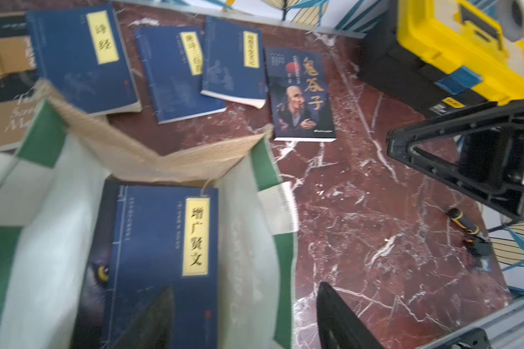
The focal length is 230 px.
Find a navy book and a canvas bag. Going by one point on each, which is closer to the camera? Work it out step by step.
Navy book: pixel (170, 49), depth ≈ 44.3 cm
Canvas bag: pixel (36, 191), depth ≈ 15.1 cm
Comparison: 15.1 < 44.3
Closer: canvas bag
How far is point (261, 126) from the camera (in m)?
0.478
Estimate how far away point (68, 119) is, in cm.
15.8
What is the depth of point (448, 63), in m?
0.477
